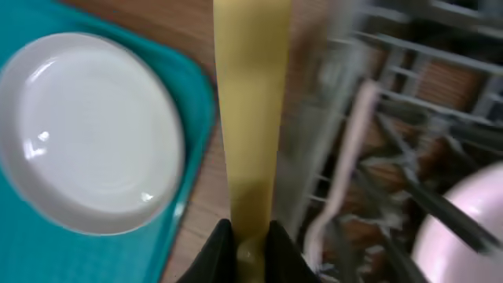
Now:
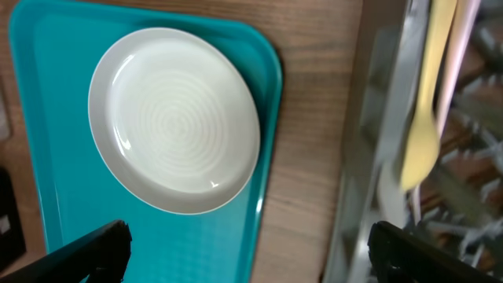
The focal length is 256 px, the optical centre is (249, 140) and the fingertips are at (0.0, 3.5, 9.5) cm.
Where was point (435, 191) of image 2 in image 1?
[332, 247]
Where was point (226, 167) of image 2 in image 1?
[150, 183]
